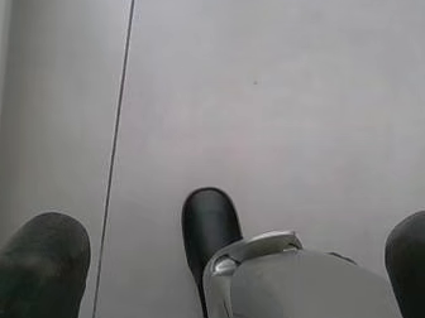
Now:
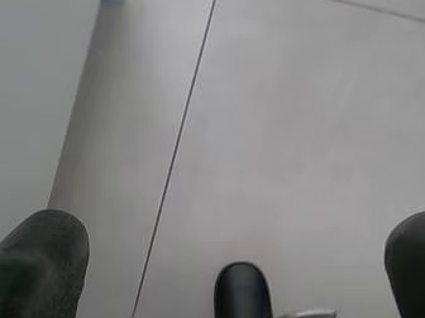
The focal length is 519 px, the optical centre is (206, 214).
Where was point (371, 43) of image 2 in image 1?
out of view
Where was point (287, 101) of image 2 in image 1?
[236, 11]
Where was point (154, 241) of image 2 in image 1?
[114, 176]
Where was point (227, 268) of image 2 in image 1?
[192, 195]
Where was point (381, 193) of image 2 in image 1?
[343, 100]
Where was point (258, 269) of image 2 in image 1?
[224, 193]
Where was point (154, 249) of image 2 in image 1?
[115, 183]
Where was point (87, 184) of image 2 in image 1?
[35, 124]
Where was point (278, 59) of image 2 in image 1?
out of view
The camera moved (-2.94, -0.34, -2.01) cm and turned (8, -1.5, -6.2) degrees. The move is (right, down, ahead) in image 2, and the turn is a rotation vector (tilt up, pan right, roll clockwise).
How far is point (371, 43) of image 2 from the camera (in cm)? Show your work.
In image 1: out of view, so can't triangulate
Depth by eye ~ 64.7 cm
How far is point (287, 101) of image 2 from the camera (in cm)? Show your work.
In image 1: (236, 11)
Lens distortion: small
Without the rotation = (236, 11) rotated by (-8, 1.5, 6.2) degrees = (265, 95)
Disparity in x = 265 - 287 = -22 px
Pixels from centre = 265 - 206 = 59 px
Depth = (focal length * move right - pixels from centre * move ahead) / disparity = (519 * (-2.94) - 59 * (-2.01)) / (-22) = (-1525.86 - (-118.59)) / (-22) = -1407.27 / (-22) = 64.0 cm
